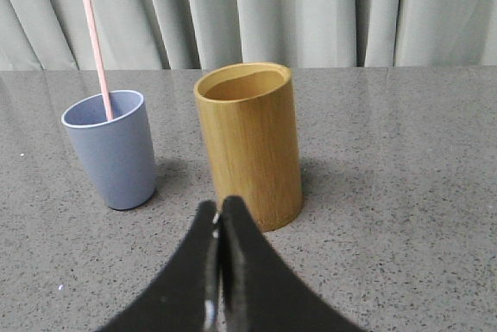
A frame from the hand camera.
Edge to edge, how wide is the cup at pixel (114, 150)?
It measures about 2.7 in.
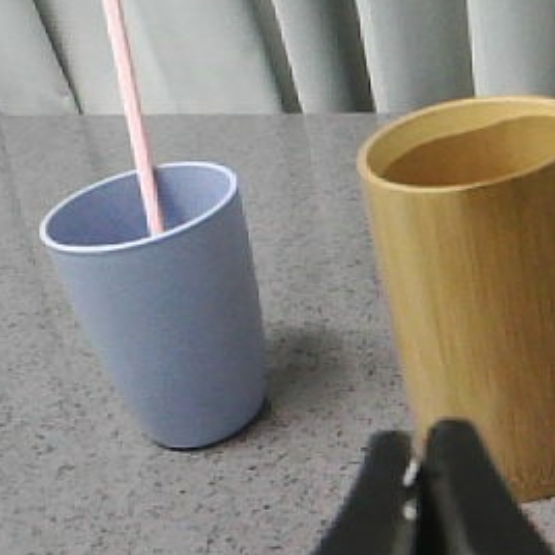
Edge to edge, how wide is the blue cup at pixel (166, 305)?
It measures about 2.7 in.
